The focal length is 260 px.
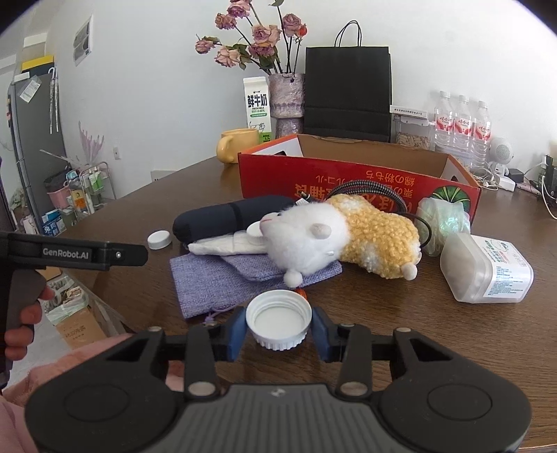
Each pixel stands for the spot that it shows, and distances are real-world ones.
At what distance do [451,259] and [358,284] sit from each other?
0.089 metres

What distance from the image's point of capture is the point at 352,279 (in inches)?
8.60

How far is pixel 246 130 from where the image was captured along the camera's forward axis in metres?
0.617

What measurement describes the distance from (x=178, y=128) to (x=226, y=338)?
121.9 centimetres

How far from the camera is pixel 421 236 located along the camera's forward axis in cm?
22.8

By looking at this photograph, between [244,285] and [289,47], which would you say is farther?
[289,47]

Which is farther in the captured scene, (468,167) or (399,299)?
(468,167)

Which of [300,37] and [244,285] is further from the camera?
[300,37]

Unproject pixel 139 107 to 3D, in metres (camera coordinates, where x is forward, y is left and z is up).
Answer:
(1.091, 0.757, 0.781)

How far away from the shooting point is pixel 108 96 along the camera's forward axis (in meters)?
1.160

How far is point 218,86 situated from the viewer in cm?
85.7

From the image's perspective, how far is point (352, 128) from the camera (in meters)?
0.644

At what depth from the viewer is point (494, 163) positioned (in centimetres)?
52.9

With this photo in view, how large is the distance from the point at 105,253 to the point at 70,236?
0.292 m

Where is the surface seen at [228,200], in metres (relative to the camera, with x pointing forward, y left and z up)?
(0.386, 0.077, 0.078)

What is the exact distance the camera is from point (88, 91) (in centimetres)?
123.0

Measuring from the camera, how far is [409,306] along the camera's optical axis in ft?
0.610

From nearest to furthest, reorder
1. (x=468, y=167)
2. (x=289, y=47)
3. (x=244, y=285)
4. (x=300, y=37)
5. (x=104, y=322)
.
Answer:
(x=244, y=285)
(x=300, y=37)
(x=468, y=167)
(x=289, y=47)
(x=104, y=322)

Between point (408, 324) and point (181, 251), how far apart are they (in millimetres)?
233

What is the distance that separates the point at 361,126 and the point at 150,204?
0.566 metres

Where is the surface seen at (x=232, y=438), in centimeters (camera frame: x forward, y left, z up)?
(4.0, 0.9, -3.6)

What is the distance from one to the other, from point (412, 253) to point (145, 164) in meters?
1.488

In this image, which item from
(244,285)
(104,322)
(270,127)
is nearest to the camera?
(244,285)
